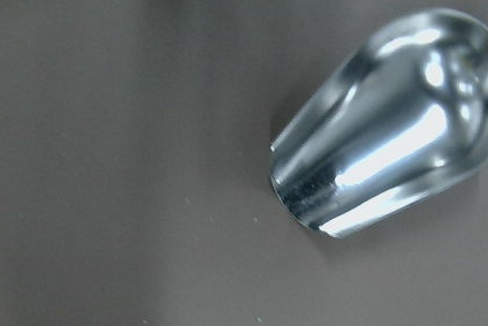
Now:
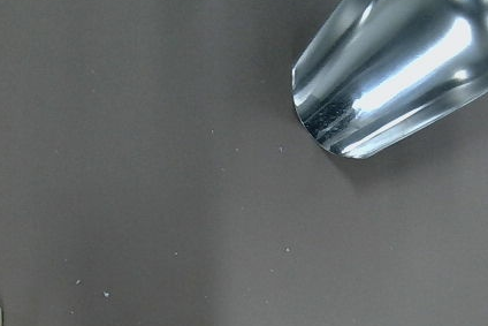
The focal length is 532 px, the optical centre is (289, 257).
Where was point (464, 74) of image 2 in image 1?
[439, 159]
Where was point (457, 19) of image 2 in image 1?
[433, 105]
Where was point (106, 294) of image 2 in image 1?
out of view
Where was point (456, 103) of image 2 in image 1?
[431, 187]
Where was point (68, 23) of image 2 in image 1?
[37, 81]
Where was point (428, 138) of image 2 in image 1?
[401, 214]
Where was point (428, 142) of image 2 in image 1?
[400, 218]
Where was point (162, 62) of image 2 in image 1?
[137, 127]
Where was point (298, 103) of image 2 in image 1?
[278, 177]
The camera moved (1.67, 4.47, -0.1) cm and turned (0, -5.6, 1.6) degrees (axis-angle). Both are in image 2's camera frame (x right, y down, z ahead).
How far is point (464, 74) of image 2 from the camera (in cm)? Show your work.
In image 1: (439, 159)
Lens distortion: small
Corrected for the turn = (439, 159) rotated by (0, 5.6, -1.6) degrees = (494, 151)
Shift in y = 151 - 74 = 77 px
Pixels from centre = 151 - 257 = -106 px
Depth = (focal length * move down - pixels from centre * move ahead) / shift = (532 * 4.47 - (-106) * (-0.1)) / 77 = (2378.04 - 10.6) / 77 = 2367.44 / 77 = 30.7 cm
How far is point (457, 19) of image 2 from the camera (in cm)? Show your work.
In image 1: (433, 105)
Lens distortion: small
Corrected for the turn = (433, 105) rotated by (0, 5.6, -1.6) degrees = (486, 95)
Shift in y = 95 - 19 = 76 px
Pixels from centre = 95 - 257 = -162 px
Depth = (focal length * move down - pixels from centre * move ahead) / shift = (532 * 4.47 - (-162) * (-0.1)) / 76 = (2378.04 - 16.2) / 76 = 2361.84 / 76 = 31.1 cm
